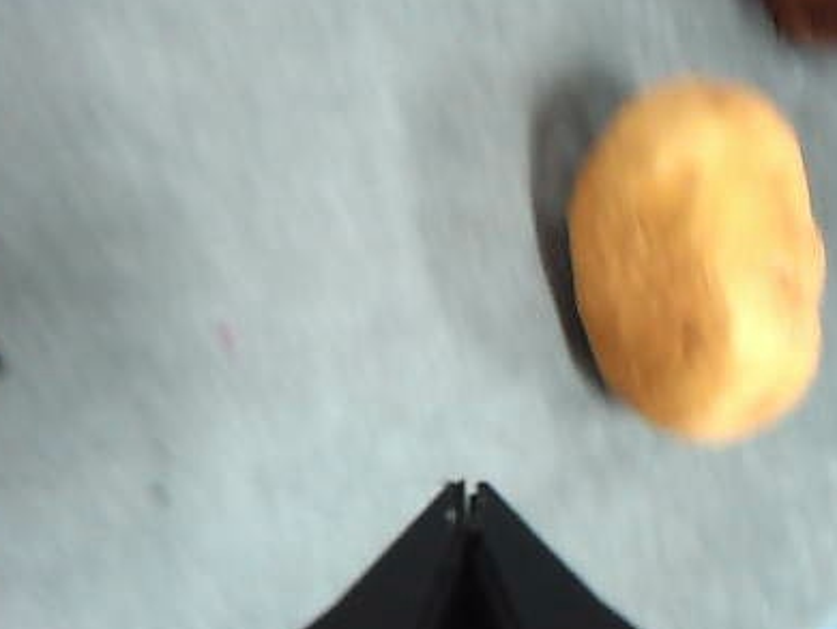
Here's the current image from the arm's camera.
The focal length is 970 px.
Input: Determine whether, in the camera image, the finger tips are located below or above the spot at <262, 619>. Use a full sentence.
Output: In the camera image, the finger tips are above the spot at <262, 619>.
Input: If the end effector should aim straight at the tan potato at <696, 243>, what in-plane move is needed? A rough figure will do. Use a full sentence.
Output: To center the tan potato at <696, 243> on the tool axis, the gripper moves 0.05 metres to the right and 0.01 metres up.
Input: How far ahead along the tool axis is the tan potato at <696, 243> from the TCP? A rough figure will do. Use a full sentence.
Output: For the fingertips to be even with the tan potato at <696, 243>, the arm must advance 0.09 metres.
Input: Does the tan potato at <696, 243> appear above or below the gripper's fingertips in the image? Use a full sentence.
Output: In the image, the tan potato at <696, 243> is above the gripper's fingertips.
